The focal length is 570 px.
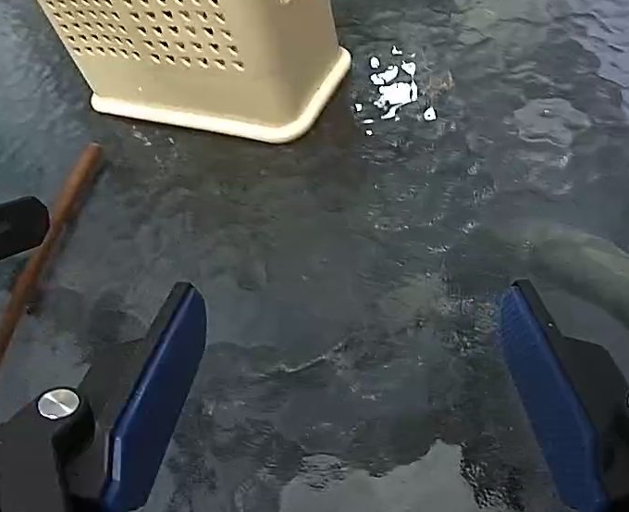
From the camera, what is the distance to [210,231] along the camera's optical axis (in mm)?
212

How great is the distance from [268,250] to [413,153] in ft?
0.22

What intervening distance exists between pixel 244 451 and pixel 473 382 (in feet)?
0.22

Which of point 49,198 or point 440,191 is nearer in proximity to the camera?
point 440,191

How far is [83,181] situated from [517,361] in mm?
211

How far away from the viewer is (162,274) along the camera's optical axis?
205mm

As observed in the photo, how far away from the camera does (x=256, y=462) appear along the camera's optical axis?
157mm

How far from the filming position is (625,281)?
15.8cm

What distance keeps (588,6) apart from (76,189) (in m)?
0.26

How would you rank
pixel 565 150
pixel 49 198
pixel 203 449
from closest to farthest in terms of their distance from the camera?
pixel 203 449
pixel 565 150
pixel 49 198

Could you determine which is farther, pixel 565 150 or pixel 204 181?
pixel 204 181

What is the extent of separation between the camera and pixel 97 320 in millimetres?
200

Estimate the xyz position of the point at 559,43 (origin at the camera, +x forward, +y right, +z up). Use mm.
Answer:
(228, 111, 93)

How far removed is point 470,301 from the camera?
170 mm

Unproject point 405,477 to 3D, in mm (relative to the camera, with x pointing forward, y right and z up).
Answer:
(145, 23, -61)

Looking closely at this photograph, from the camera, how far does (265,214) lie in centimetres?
21.1

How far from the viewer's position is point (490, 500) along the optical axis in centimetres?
13.5

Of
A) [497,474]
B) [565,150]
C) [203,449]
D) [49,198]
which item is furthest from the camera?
[49,198]

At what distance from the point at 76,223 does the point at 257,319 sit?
10.3 centimetres

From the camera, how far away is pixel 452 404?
0.15 m

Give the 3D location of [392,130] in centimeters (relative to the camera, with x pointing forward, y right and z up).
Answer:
(22.1, 3.1, 5.0)

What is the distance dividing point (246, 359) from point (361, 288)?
4.3 centimetres

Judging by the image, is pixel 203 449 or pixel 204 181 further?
pixel 204 181
